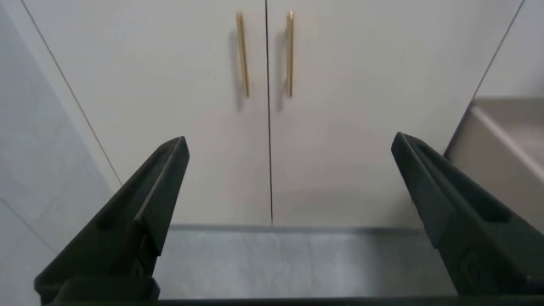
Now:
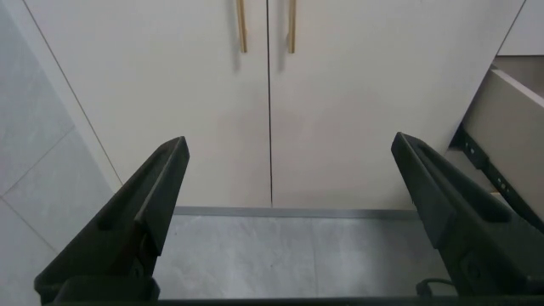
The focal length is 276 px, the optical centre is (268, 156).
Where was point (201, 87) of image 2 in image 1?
[207, 122]
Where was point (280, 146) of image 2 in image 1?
[279, 172]
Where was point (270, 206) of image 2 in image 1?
[270, 223]
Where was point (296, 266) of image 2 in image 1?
[295, 280]
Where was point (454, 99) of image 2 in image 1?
[439, 132]
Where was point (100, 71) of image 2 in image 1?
[114, 108]
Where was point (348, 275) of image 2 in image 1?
[344, 289]
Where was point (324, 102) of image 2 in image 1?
[319, 135]
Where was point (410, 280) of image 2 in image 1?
[401, 293]
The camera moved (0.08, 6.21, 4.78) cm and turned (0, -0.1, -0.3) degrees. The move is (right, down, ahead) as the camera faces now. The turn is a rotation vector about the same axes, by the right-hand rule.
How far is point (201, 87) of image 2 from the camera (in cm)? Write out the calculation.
Same point in image 1: (207, 122)
Lens distortion: small
Corrected for the turn = (207, 122) rotated by (0, 0.1, 0.3) degrees = (208, 122)
Parallax in y = 122 − 87 = 35 px
Pixels from centre = 122 − 156 = -34 px
Depth = (focal length × move down − pixels from centre × move ahead) / parallax = (276 × 6.21 − (-34) × 4.78) / 35 = (1713.96 − (-162.52)) / 35 = 1876.48 / 35 = 53.6 cm
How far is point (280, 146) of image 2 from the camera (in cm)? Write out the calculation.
Same point in image 1: (279, 172)
Lens distortion: small
Corrected for the turn = (279, 172) rotated by (0, 0.1, 0.3) degrees = (279, 172)
Parallax in y = 172 − 146 = 26 px
Pixels from centre = 172 − 156 = 16 px
Depth = (focal length × move down − pixels from centre × move ahead) / parallax = (276 × 6.21 − 16 × 4.78) / 26 = (1713.96 − 76.48) / 26 = 1637.48 / 26 = 63.0 cm
